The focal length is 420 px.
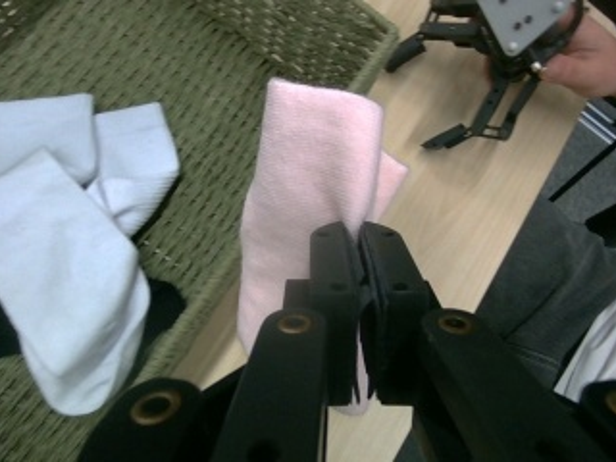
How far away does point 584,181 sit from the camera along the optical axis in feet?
4.14

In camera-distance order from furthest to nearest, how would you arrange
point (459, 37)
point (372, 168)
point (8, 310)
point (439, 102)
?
point (439, 102), point (459, 37), point (8, 310), point (372, 168)

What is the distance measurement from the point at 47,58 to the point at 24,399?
24.8 cm

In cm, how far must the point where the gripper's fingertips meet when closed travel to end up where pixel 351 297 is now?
3.5

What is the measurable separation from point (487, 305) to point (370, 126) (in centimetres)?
42.6

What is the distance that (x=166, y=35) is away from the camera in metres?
0.35

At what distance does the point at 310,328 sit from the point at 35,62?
0.35 metres

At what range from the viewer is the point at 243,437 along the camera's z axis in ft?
0.16

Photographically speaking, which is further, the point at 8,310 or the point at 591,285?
the point at 591,285

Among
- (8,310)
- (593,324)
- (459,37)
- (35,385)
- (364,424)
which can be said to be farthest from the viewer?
(593,324)

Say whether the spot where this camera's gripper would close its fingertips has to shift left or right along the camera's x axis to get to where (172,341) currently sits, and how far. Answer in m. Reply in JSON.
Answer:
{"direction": "left", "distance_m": 0.074}

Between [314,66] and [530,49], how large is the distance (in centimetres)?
16.0

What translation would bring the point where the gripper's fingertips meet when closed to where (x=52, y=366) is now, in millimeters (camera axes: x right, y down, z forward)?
(-161, 72, 132)

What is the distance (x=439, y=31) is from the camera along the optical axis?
0.35 meters

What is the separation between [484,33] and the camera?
1.067 feet

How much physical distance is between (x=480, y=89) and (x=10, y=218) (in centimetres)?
41.3

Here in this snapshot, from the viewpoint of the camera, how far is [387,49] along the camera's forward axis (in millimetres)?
258

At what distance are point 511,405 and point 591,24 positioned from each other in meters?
0.37

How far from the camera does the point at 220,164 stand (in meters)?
0.33

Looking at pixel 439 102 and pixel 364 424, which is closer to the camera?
pixel 364 424

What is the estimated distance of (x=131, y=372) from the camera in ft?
0.93

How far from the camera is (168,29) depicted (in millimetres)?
348

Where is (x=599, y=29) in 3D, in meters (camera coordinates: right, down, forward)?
(0.227, -0.156, 0.320)

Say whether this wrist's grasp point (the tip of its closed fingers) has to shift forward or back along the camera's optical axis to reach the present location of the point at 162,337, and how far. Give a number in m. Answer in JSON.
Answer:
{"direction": "forward", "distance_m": 0.184}

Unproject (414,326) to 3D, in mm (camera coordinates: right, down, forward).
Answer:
(20, 18, 79)

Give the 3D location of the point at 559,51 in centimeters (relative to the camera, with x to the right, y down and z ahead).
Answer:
(19.1, -13.7, 31.2)

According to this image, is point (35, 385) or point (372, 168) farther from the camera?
point (35, 385)
